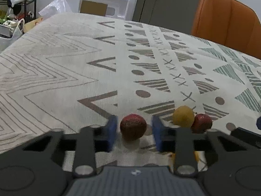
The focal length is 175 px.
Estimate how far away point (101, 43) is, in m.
0.305
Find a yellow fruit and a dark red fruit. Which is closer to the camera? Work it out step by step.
Yellow fruit: pixel (182, 116), depth ≈ 18.3 cm
Dark red fruit: pixel (132, 127), depth ≈ 15.8 cm
Depths: 15.8 < 18.3
Closer to the camera: dark red fruit
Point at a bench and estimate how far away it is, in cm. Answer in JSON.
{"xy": [43, 71], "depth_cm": 20.7}
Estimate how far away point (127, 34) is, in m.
0.366
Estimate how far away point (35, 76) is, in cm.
19.6
